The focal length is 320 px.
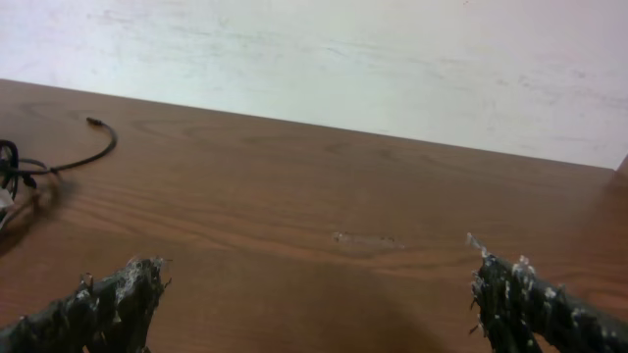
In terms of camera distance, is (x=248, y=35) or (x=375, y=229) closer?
(x=375, y=229)

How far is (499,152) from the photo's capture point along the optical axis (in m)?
0.590

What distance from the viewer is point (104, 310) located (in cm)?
6.8

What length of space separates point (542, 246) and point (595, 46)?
0.348m

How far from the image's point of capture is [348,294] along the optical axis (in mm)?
289

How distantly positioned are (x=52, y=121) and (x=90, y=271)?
34.9 cm

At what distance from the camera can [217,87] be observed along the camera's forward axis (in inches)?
22.64

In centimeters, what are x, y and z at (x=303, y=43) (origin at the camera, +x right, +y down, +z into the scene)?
(-1.2, -21.6, 52.2)

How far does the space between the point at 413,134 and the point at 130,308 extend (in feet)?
1.872

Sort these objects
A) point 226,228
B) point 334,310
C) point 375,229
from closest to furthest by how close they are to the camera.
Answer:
point 334,310
point 226,228
point 375,229

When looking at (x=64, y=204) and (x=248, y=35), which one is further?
(x=248, y=35)

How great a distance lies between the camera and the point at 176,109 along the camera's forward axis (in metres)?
0.590

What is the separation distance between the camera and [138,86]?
1.928ft

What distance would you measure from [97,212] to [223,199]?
0.133m

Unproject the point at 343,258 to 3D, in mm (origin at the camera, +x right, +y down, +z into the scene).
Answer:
(33, 85, 325)

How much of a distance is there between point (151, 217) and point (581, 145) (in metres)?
0.708

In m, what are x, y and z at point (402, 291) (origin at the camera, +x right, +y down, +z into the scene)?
(0.086, 0.110, 0.299)

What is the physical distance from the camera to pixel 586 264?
361mm

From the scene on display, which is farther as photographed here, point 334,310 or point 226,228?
point 226,228

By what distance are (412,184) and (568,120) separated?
0.334 meters

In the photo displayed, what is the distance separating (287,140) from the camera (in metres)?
0.534

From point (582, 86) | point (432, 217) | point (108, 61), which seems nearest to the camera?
point (432, 217)

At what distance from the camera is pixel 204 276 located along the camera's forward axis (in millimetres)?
289
